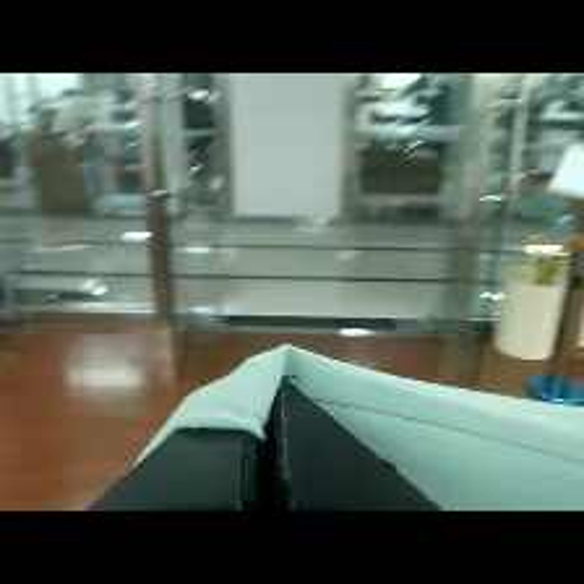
[request] What's the depth to point 27,290 in meters? Roughly is fine.
[reply] 2.4 meters
[request] Can you tell how far point 142,149 is from the camera in meters? Roughly is fine.
[reply] 2.1 meters
[request] Using depth, how far is point 436,303 from point 149,149 in meters? Roughly is fine.
[reply] 1.1 meters
[request] Could you work out the distance between point 27,290 and point 162,212 in meters? Roughly is fine.
[reply] 0.6 meters
[request] Tell me the distance from the viewpoint to point 436,303. [meters] Roughly is fine.
[reply] 2.3 meters
[request] Distance, point 142,149 to point 76,282 in meters? Roughly is fine.
[reply] 0.6 meters
